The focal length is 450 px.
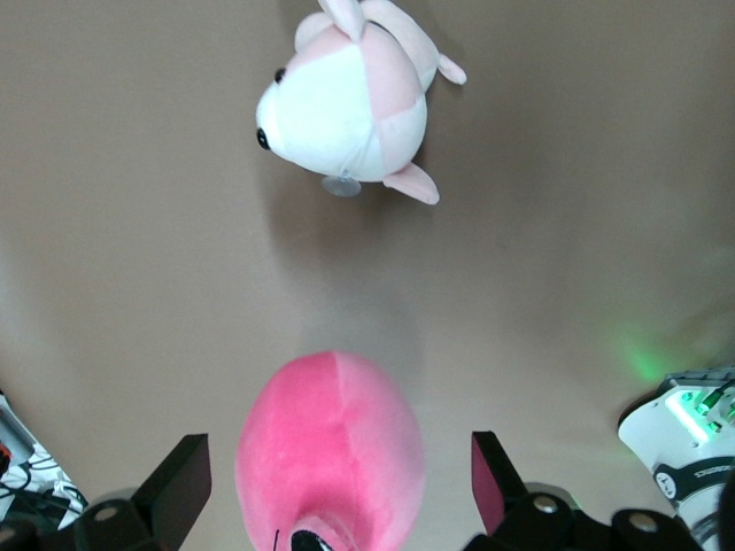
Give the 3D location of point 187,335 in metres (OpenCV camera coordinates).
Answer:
(-0.237, 0.076, 0.575)

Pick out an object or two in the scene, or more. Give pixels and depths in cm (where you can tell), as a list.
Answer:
- pink toy [333, 448]
- table [138, 287]: 52.3 cm
- puppy [345, 109]: 27.0 cm

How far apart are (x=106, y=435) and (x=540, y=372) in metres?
0.673

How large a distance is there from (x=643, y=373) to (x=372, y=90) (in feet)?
2.200

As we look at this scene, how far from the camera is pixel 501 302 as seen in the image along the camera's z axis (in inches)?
23.09

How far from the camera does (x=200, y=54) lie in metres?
0.387

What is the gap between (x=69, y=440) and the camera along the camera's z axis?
676 millimetres

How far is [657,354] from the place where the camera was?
0.680m

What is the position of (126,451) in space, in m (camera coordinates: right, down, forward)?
(-0.390, 0.279, 0.705)

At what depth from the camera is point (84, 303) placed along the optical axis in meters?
0.530

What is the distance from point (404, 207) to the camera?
1.616 feet

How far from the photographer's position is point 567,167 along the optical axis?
0.483 metres

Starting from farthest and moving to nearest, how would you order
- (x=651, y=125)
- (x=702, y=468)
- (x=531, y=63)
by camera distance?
(x=702, y=468), (x=651, y=125), (x=531, y=63)

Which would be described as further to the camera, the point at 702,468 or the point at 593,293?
the point at 702,468

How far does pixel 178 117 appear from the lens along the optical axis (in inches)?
16.38

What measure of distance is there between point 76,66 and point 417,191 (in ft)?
1.051

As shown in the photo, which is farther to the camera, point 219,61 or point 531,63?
point 531,63

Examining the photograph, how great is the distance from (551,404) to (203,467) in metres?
0.698
